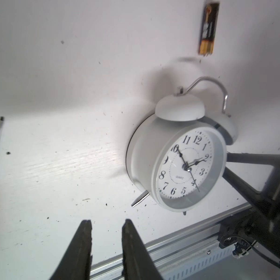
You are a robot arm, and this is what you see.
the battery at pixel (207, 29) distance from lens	203 mm.
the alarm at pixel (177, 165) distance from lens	213 mm.
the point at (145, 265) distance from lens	63 mm.
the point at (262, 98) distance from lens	310 mm.
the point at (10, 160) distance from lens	138 mm.
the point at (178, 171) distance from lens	216 mm.
